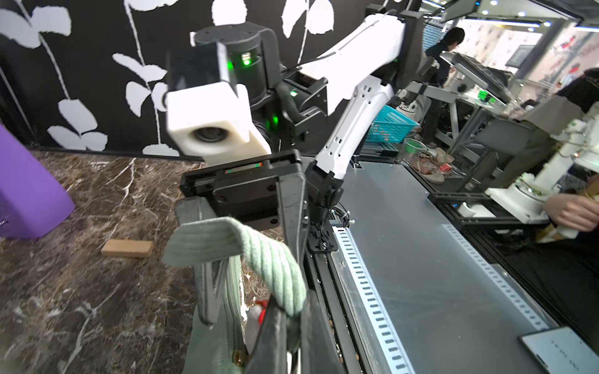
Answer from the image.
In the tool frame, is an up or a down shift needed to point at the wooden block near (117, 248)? Down
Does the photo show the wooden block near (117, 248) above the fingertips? Yes
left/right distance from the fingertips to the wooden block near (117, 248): 31.9 cm left
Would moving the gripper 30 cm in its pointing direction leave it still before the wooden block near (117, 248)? No
